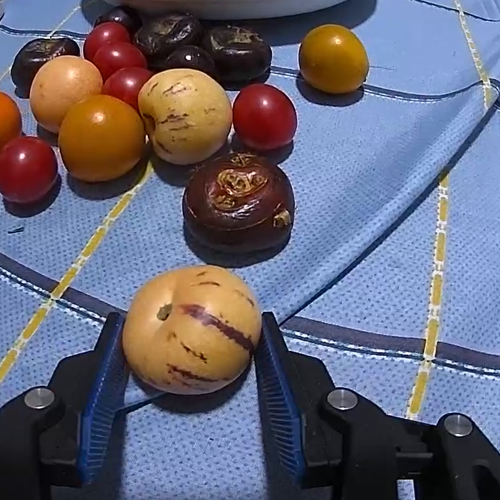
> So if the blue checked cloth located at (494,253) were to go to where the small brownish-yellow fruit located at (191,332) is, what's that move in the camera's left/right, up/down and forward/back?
left by 12.6 centimetres, down by 1.5 centimetres, back by 3.1 centimetres
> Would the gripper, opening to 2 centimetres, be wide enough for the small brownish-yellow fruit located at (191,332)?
no
